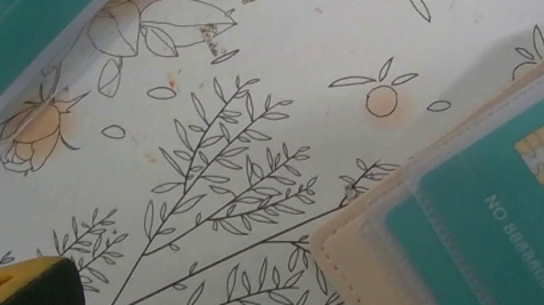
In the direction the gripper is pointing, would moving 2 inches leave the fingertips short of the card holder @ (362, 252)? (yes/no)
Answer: no
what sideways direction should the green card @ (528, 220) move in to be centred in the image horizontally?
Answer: left
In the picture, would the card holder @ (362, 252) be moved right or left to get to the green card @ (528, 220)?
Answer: right
